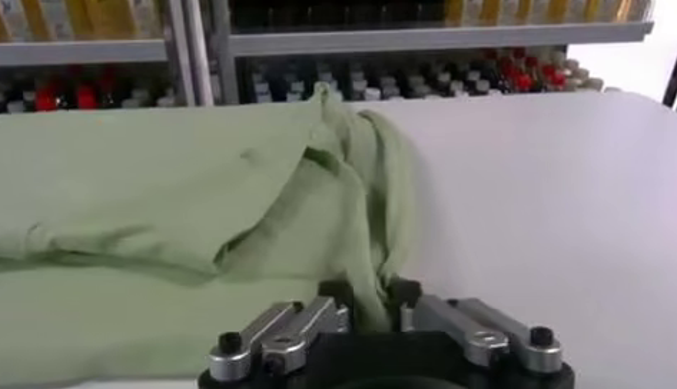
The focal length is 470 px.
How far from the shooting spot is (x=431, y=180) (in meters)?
0.313

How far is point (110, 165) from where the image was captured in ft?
1.066

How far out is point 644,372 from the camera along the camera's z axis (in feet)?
0.619

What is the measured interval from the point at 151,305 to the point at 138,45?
30.01 inches

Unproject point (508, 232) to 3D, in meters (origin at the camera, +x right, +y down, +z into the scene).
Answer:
(0.098, 0.022, 0.267)

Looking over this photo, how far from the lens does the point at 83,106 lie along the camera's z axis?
3.012ft

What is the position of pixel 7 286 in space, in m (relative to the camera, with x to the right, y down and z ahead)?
(-0.161, 0.045, 0.235)

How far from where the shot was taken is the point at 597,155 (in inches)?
13.54

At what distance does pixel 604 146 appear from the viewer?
0.355 metres

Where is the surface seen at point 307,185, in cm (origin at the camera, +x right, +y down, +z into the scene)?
(-1.9, -0.6, 29.3)

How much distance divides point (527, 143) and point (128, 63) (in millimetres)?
982

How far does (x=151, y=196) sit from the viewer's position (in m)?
0.292

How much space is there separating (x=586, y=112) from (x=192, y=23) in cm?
60.5

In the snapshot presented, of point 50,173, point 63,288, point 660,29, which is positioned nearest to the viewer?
point 63,288

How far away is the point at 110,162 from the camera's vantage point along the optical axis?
32.7 centimetres

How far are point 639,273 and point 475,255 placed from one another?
84mm

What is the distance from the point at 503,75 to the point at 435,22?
270 mm

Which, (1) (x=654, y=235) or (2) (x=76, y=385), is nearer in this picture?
(2) (x=76, y=385)

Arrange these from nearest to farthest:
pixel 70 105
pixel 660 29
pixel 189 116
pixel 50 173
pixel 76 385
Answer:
pixel 76 385
pixel 50 173
pixel 189 116
pixel 70 105
pixel 660 29

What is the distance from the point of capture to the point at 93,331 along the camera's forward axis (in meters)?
0.209

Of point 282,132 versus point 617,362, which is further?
point 282,132

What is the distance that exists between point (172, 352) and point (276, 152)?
14.9 centimetres
